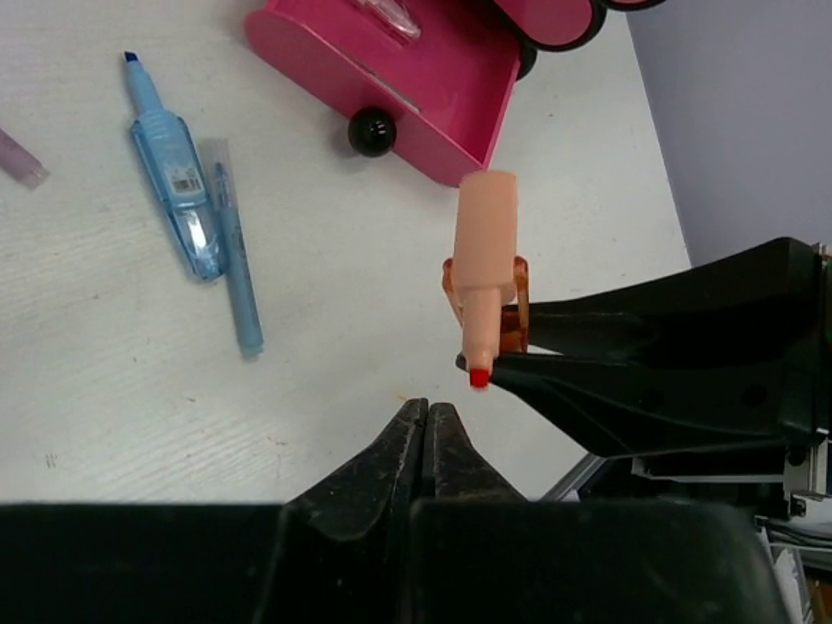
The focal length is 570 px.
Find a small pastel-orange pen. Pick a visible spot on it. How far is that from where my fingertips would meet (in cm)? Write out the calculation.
Where the fingertips would meet: at (428, 414), depth ≈ 14.9 cm
Small pastel-orange pen: at (486, 212), depth ≈ 17.1 cm
Ahead = object depth - fingertip depth = 17.1 - 14.9 = 2.2 cm
Right of the fingertips ≈ 1.7 cm
Down from the fingertips ≈ -5.9 cm
Straight-line distance = √(ahead² + right² + down²) = √(2.2² + 1.7² + (-5.9)²) = 6.5 cm
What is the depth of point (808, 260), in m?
0.171
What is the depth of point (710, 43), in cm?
62.4
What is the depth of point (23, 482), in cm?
24.8
